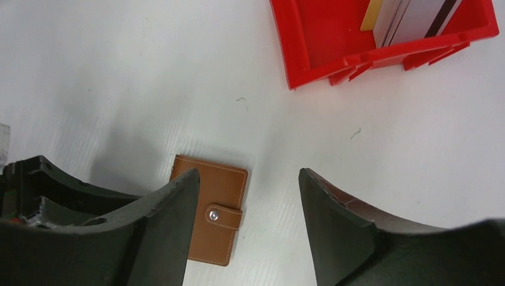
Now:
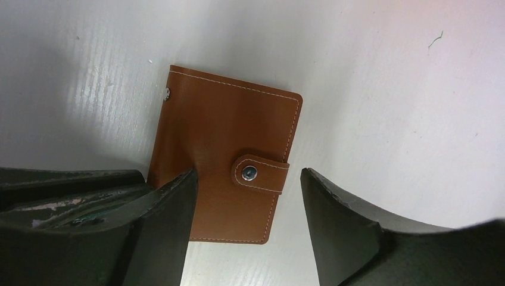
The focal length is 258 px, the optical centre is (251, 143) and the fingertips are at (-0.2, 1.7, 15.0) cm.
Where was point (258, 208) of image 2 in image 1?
[221, 239]
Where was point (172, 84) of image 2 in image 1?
[176, 165]
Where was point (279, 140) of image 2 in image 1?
[233, 197]
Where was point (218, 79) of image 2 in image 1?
[202, 162]
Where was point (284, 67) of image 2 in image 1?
[239, 155]
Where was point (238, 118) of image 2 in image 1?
[208, 183]
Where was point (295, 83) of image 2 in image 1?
[246, 163]
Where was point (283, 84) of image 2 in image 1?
[238, 164]
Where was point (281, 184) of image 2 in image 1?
[237, 223]
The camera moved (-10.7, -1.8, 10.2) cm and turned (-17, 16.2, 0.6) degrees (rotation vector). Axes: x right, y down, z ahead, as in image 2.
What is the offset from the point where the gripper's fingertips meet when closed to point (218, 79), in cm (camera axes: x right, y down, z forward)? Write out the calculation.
Same point in image 1: (202, 162)
Lens distortion: small
With the camera's turn undone = (202, 162) rotated by (17, -16.2, -0.6) degrees = (117, 83)
Shift in x = 117 - 218 = -101 px
Pixels from centre = 117 - 251 = -134 px
Depth = (focal length · move right - pixels from centre · move ahead) / shift = (258 · (-10.7) - (-134) · 10.2) / (-101) = (-2760.6 - (-1366.8)) / (-101) = -1393.8 / (-101) = 13.8 cm
Right of the camera = (x - centre x) · depth / focal length = (218 - 251) · 13.8 / 258 = -1.8 cm
Down from the camera = (y - centre y) · depth / focal length = (79 - 143) · 13.8 / 258 = -3.4 cm
Offset = (right, down, depth) - fingertips = (-1.8, -3.4, 13.8) - (-0.2, 1.7, 15.0) = (-1.6, -5.1, -1.2) cm
If I closed now, would that point be between the fingertips? no
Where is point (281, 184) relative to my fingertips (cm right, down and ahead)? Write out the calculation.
Same point in image 1: (237, 223)
Lens distortion: small
With the camera's turn undone = (237, 223) rotated by (17, -16.2, -0.6) degrees = (163, 146)
Shift in x = 163 - 281 = -118 px
Pixels from centre = 163 - 251 = -88 px
Depth = (focal length · move right - pixels from centre · move ahead) / shift = (258 · (-10.7) - (-88) · 10.2) / (-118) = (-2760.6 - (-897.6)) / (-118) = -1863 / (-118) = 15.8 cm
Right of the camera = (x - centre x) · depth / focal length = (281 - 251) · 15.8 / 258 = 1.8 cm
Down from the camera = (y - centre y) · depth / focal length = (184 - 143) · 15.8 / 258 = 2.5 cm
Offset = (right, down, depth) - fingertips = (1.8, 2.5, 15.8) - (-0.2, 1.7, 15.0) = (2.0, 0.8, 0.8) cm
If I closed now, would that point be between the fingertips? maybe
